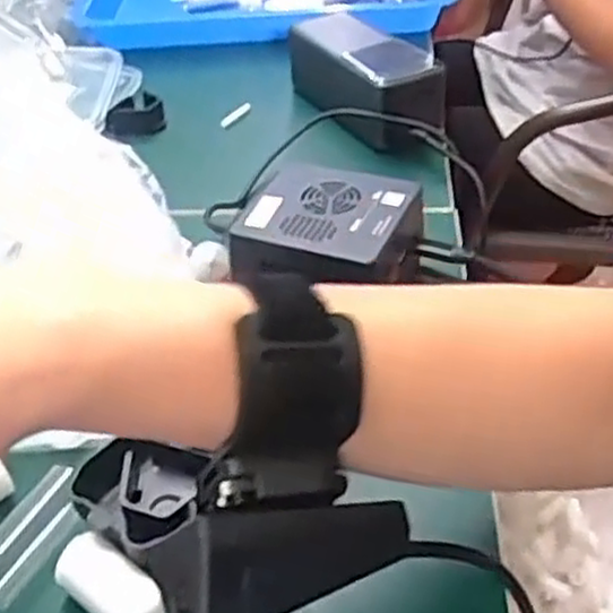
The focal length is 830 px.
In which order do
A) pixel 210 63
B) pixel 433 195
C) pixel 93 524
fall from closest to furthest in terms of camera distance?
1. pixel 93 524
2. pixel 433 195
3. pixel 210 63

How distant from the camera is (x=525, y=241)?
1.04 meters

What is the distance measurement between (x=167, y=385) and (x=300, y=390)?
3.5cm

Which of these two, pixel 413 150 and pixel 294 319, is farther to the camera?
pixel 413 150

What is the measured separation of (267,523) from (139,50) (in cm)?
53.2

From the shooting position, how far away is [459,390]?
0.26 m

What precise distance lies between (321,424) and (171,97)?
0.52 m

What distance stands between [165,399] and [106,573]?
0.10 meters

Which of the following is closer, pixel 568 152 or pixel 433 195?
pixel 433 195

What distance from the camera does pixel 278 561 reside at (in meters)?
0.23

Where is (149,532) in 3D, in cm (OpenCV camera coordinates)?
(-5.4, 7.7, 29.6)

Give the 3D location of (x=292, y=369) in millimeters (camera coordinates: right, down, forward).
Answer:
(-4, 16, 225)

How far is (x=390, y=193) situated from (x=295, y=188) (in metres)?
0.05

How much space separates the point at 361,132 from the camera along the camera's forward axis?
1.749ft

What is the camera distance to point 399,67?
527 millimetres

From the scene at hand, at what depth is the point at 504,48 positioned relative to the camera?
1163 mm

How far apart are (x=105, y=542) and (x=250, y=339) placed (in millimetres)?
119

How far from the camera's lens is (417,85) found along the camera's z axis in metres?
0.51

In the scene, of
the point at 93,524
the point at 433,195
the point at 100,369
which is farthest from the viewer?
the point at 433,195

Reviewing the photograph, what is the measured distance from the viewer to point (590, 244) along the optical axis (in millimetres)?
1047

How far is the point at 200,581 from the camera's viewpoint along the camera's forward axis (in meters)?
0.22

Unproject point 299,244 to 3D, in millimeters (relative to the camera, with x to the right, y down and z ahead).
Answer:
(-3, -29, 383)

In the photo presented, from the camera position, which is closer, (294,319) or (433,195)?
(294,319)
